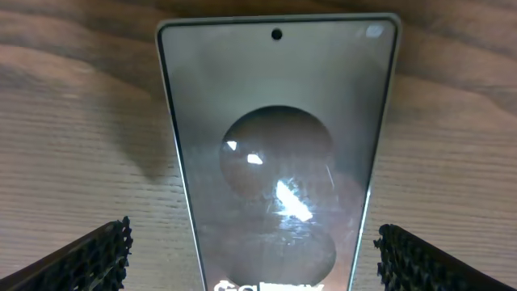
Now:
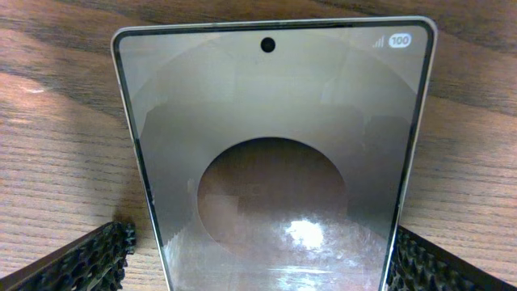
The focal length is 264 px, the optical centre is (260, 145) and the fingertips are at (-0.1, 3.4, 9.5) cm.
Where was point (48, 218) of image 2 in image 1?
[92, 178]
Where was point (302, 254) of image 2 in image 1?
[300, 199]
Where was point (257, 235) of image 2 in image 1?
[265, 185]
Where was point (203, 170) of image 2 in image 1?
[225, 133]
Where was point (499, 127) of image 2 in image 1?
[450, 98]
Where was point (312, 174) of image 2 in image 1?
[308, 134]
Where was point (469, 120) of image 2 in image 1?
[428, 93]
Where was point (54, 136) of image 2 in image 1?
[98, 108]
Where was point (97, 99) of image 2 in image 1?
[135, 78]
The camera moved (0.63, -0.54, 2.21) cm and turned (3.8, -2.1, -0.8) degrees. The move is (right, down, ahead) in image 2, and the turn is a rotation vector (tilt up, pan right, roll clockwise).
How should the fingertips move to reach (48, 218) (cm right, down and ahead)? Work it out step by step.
Same point in image 1: (92, 178)
Lens distortion: small
Corrected for the turn = (92, 178) rotated by (-3.8, 2.1, 0.8) degrees = (103, 193)
Disparity in x = 103 - 48 = 55 px
Pixels from centre = 103 - 260 = -157 px
Depth = (focal length × move right - pixels from centre × move ahead) / disparity = (264 × 0.63 - (-157) × 2.21) / 55 = (166.32 - (-346.97)) / 55 = 513.29 / 55 = 9.3 cm
Right of the camera = (x - centre x) × depth / focal length = (48 - 260) × 9.3 / 264 = -7.5 cm
Down from the camera = (y - centre y) × depth / focal length = (218 - 145) × 9.3 / 264 = 2.6 cm
From the fingertips = (right, down, depth) - fingertips = (-7.5, 2.6, 9.3) - (-0.1, 3.4, 9.5) = (-7.4, -0.8, -0.2) cm
If I closed now, would that point be between the fingertips? no
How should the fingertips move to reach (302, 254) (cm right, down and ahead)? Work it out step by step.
Same point in image 1: (300, 199)
Lens distortion: small
Corrected for the turn = (300, 199) rotated by (-3.8, 2.1, 0.8) degrees = (310, 219)
Disparity in y = 219 - 254 = -35 px
Pixels from centre = 219 - 145 = 74 px
Depth = (focal length × move down - pixels from centre × move ahead) / disparity = (264 × (-0.54) - 74 × 2.21) / (-35) = (-142.56 - 163.54) / (-35) = -306.1 / (-35) = 8.7 cm
Right of the camera = (x - centre x) × depth / focal length = (302 - 260) × 8.7 / 264 = 1.4 cm
Down from the camera = (y - centre y) × depth / focal length = (254 - 145) × 8.7 / 264 = 3.6 cm
From the fingertips = (right, down, depth) - fingertips = (1.4, 3.6, 8.7) - (-0.1, 3.4, 9.5) = (1.5, 0.2, -0.8) cm
If I closed now, would that point be between the fingertips? yes
